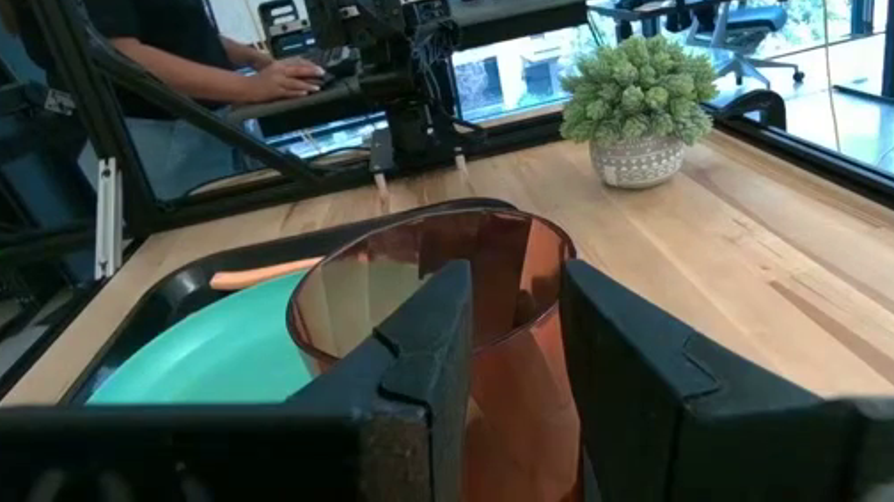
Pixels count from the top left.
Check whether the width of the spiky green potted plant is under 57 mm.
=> No.
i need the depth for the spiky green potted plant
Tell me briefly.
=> 542 mm or so.
